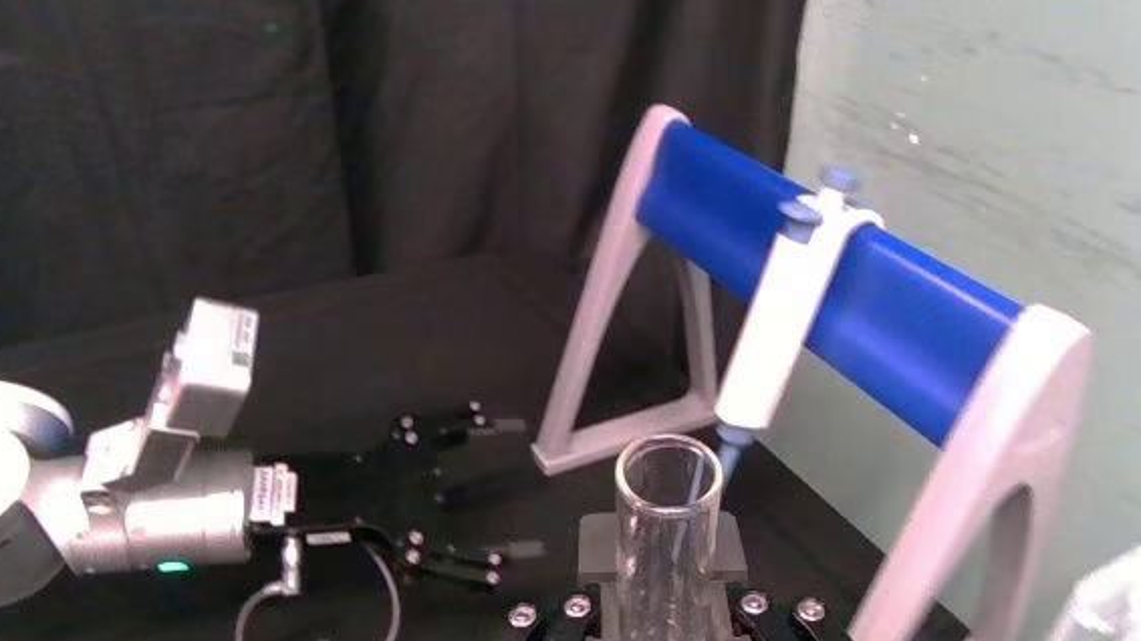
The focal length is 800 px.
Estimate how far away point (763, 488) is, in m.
0.611
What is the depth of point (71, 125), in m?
0.645
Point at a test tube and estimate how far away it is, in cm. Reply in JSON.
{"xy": [668, 517], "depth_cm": 13.3}
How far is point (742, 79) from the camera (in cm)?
86.7
